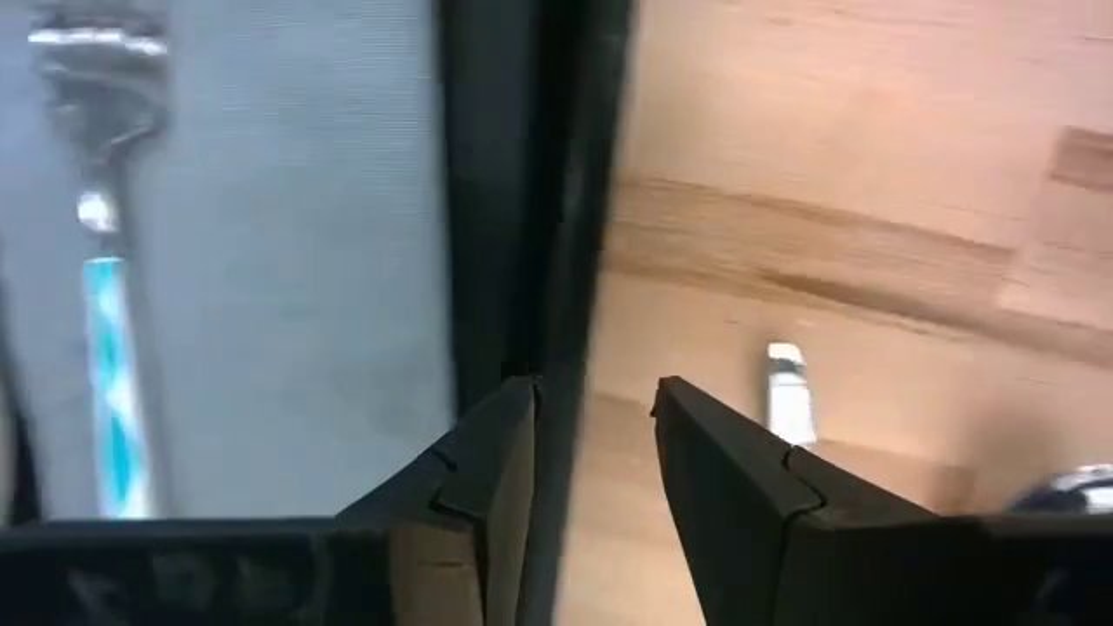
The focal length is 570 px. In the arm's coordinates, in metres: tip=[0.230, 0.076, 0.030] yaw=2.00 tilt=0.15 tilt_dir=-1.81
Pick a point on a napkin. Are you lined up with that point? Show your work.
Napkin: pixel (298, 226)
Where the gripper would land: (612, 342)
Gap right in the image ≈ -0.078 m
Gap up in the image ≈ 0.028 m
Image right, in the arm's axes = (cos(yaw), sin(yaw)) = (cos(2.00), sin(2.00)) = (-0.416, 0.909)
Image up, in the arm's axes = (-sin(yaw), cos(yaw)) = (-0.909, -0.416)
Move = gap right × image right + gap up × image up = -0.078 × (-0.416, 0.909) + 0.028 × (-0.909, -0.416) = (0.007, -0.083) m
Goal = tip + move = (0.230, 0.076) + (0.007, -0.083) = (0.237, -0.007) m
Distance to move = √(0.007² + (-0.083)²) = 0.083 m
Lined up (within 0.02 m)? 0.083 ≥ 0.02, so no
